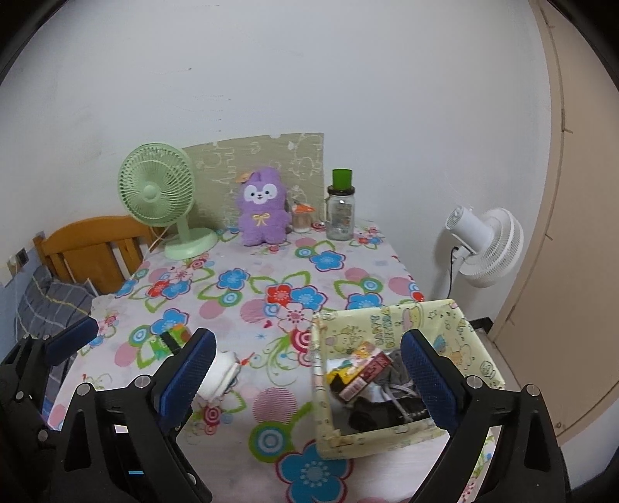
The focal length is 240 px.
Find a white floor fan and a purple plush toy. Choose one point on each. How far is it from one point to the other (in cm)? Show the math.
White floor fan: pixel (491, 238), depth ~ 59.0 cm
Purple plush toy: pixel (263, 221), depth ~ 60.5 cm
Gap in the image plane ~ 69.8 cm
Depth gap = 60.5 - 59.0 = 1.5 cm
Straight-line distance = sqrt(gap in the image plane**2 + depth gap**2) = sqrt(69.8**2 + 1.5**2) = 69.8 cm
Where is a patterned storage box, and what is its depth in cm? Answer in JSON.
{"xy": [338, 332], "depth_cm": 28.3}
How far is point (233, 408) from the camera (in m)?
0.26
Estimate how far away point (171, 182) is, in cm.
44.7
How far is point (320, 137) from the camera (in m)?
0.62
